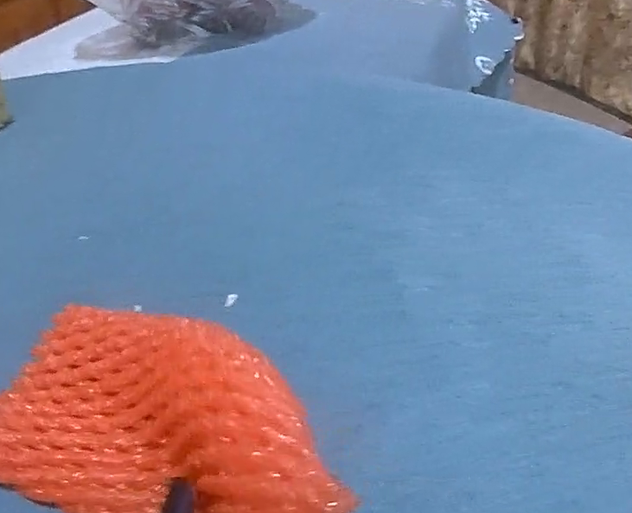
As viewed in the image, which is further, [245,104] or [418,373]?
[245,104]

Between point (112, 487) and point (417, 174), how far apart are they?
190mm

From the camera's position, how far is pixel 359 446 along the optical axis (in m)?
0.14

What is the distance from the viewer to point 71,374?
14.6 centimetres

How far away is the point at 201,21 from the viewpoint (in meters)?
0.45

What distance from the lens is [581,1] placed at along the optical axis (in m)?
1.64

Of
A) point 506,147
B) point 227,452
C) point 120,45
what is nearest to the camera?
point 227,452

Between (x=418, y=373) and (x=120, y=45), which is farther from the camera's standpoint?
(x=120, y=45)

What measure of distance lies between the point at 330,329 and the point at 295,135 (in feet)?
0.48

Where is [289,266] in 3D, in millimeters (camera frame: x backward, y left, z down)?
(-200, 10, 4)

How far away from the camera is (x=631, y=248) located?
20.5 cm

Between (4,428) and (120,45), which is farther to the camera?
(120,45)

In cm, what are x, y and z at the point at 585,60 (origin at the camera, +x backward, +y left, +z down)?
(-174.7, -102.8, -78.5)

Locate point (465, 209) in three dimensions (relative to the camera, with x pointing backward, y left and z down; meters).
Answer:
(-0.226, -0.065, -0.022)

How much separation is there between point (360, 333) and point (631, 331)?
0.337 ft

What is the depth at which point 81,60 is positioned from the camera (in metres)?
0.49

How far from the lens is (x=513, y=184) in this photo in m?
0.24

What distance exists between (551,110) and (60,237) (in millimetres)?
1782

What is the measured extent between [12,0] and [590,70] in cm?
186.9

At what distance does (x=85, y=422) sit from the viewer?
13.5 centimetres

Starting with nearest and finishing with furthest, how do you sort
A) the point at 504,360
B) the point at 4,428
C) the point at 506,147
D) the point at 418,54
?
the point at 4,428 → the point at 504,360 → the point at 506,147 → the point at 418,54

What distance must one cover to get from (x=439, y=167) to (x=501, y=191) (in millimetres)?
33

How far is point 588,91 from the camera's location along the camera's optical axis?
1.80m
